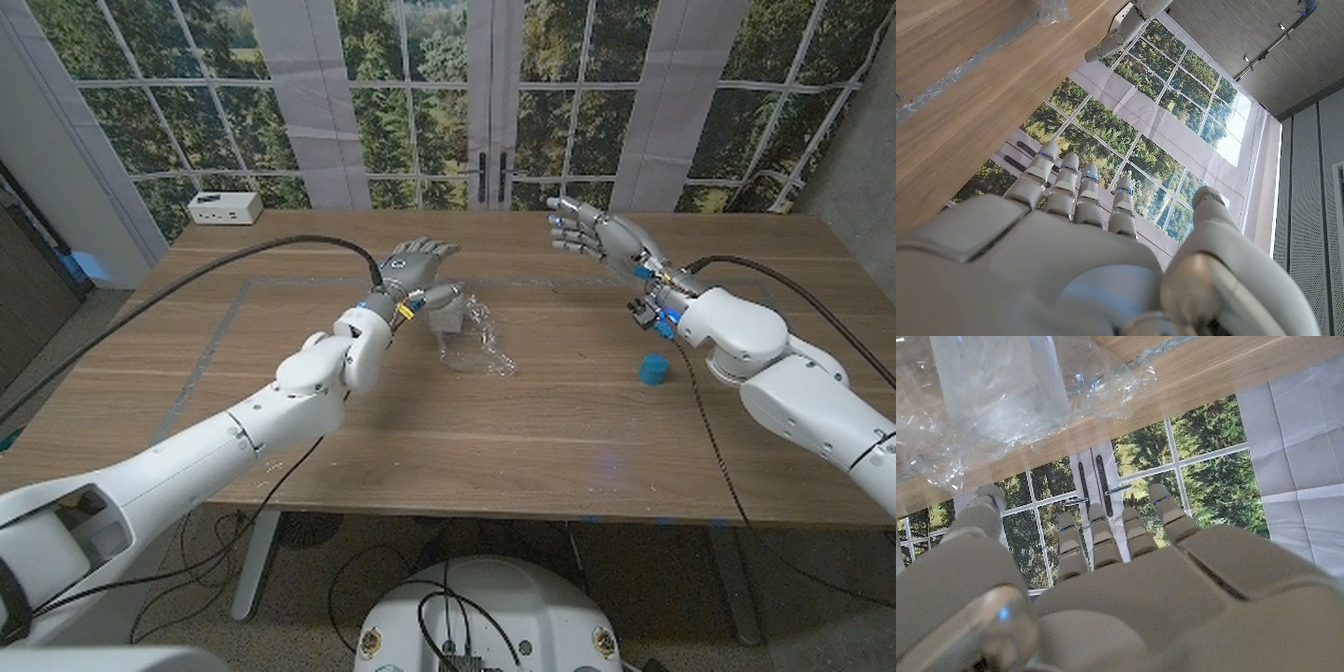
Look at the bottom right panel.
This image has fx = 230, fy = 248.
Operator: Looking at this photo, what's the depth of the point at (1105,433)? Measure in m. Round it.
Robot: 0.45 meters
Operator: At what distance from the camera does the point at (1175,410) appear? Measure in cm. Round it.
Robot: 44 centimeters
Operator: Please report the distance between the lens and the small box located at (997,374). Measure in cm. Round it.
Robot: 11 centimeters
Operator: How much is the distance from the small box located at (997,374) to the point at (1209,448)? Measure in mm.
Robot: 423 millimeters
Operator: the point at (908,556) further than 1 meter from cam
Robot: no
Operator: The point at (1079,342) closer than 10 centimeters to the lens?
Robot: no
